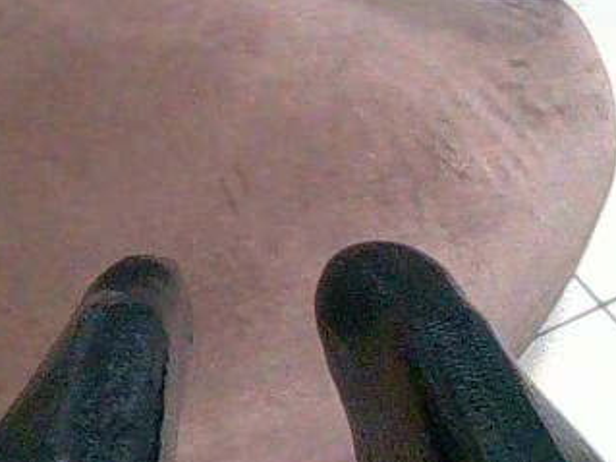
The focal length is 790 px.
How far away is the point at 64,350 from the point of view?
71mm

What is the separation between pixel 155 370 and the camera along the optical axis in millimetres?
70

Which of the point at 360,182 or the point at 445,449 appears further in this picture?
the point at 360,182

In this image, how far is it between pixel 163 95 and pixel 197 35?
2.79 inches

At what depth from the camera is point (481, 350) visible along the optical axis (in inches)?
2.93

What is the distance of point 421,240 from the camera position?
1.596ft

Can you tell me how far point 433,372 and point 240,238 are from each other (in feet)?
1.288

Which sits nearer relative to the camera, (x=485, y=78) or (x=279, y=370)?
(x=279, y=370)

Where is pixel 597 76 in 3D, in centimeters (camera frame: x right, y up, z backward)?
(21.7, 11.7, -63.0)

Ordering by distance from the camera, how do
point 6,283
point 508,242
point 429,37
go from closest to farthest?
point 6,283, point 508,242, point 429,37

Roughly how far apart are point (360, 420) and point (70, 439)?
39 millimetres

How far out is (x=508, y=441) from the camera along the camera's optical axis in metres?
0.065

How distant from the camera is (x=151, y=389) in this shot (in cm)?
6.7

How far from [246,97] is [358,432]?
1.466ft

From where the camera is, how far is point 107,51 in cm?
54.6

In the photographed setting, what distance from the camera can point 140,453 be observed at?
0.199 ft

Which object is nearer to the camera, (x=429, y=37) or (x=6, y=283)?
(x=6, y=283)

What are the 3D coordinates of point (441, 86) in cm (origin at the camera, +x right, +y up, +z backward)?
(9.0, 10.0, -56.1)

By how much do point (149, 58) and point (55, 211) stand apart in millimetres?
147

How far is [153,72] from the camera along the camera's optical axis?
53.3 cm

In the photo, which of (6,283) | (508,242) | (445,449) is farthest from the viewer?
(508,242)

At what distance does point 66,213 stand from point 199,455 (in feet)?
0.523

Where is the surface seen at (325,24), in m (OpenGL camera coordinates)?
(0.011, 0.153, -0.588)
